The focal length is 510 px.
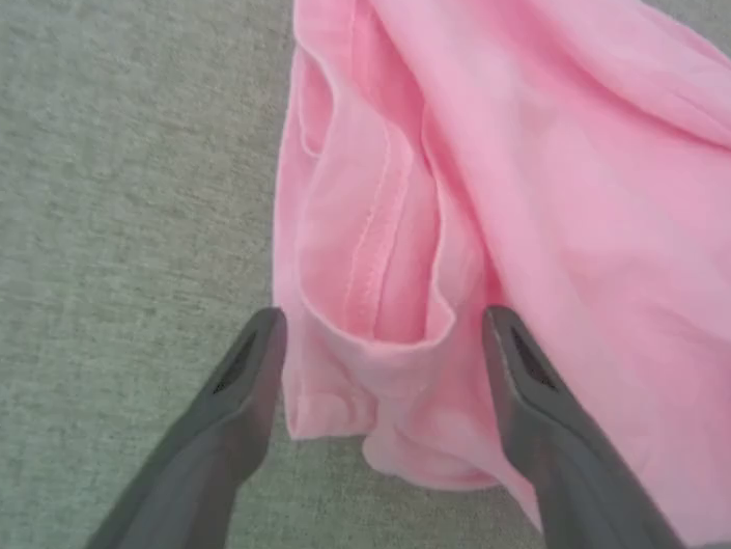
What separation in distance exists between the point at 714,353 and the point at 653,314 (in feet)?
0.071

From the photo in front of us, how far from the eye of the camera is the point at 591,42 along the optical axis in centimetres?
14.2

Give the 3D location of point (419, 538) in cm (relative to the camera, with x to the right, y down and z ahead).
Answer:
(1.4, 6.7, 12.6)

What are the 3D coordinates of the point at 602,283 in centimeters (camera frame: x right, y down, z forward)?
(6.1, 0.2, 12.6)

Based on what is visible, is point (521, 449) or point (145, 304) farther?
point (145, 304)

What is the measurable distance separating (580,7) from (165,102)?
4.54 inches

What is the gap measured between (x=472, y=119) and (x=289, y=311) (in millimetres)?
57

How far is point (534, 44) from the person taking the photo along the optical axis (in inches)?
5.59

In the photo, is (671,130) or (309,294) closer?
(309,294)

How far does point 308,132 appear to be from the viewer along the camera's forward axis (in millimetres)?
118

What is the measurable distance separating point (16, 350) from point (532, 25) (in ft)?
0.488

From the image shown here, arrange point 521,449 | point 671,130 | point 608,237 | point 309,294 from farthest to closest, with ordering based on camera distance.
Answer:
point 671,130 → point 608,237 → point 309,294 → point 521,449

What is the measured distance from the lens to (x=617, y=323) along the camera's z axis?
12.8cm

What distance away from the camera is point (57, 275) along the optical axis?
0.109m

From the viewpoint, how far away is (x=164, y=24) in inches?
4.92

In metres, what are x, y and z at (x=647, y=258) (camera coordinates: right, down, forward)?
(0.073, -0.004, 0.127)

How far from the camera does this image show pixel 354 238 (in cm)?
10.5

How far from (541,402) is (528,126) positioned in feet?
0.256

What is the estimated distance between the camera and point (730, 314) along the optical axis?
12.9 centimetres

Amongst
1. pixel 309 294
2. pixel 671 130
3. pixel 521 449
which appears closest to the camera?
pixel 521 449

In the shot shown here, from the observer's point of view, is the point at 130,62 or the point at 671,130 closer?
the point at 130,62

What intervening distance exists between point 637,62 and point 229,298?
0.134m

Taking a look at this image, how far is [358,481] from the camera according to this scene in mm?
124
